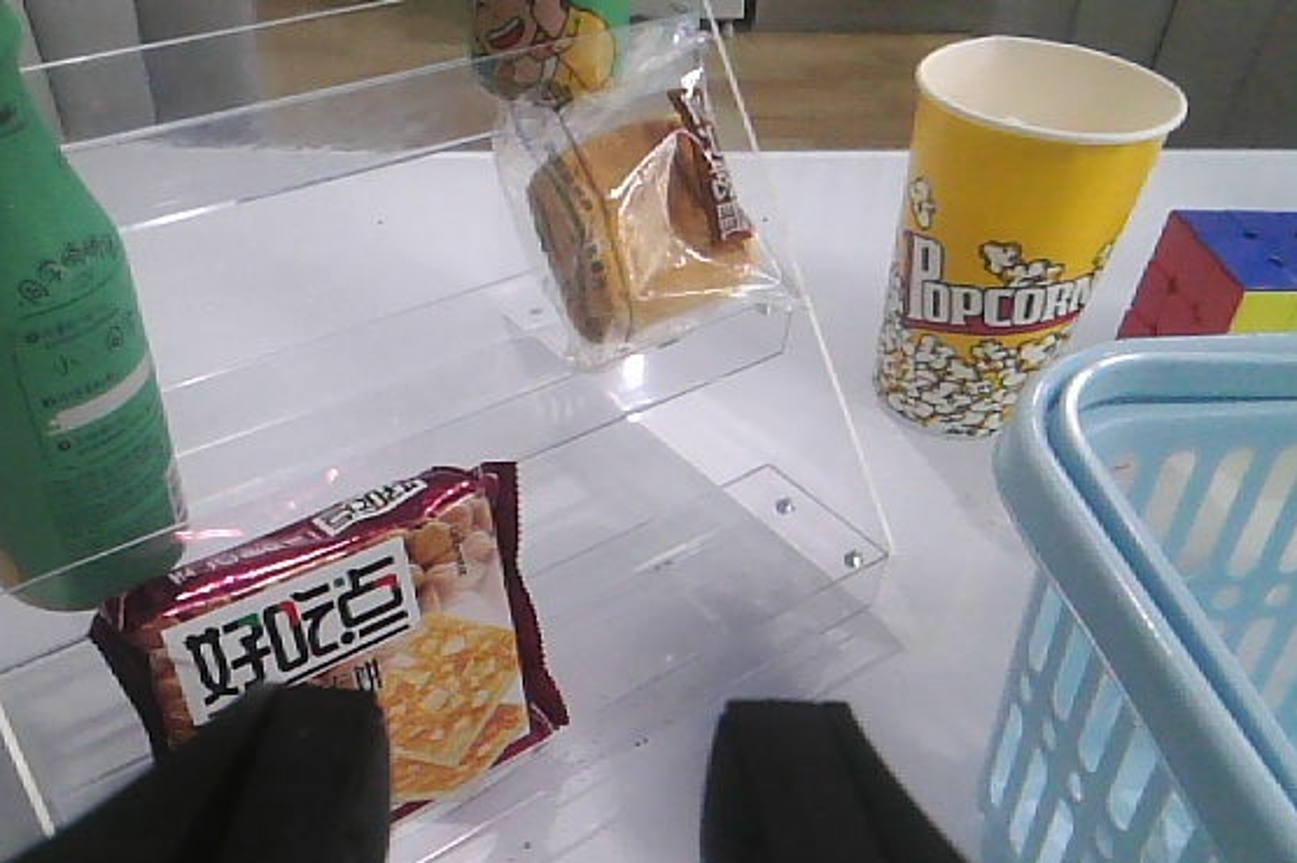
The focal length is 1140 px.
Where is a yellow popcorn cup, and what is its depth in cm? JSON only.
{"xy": [1039, 134], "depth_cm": 49.9}
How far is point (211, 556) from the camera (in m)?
0.367
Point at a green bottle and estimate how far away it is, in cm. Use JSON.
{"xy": [3, 274], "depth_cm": 30.0}
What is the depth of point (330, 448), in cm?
60.3
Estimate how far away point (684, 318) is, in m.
0.448
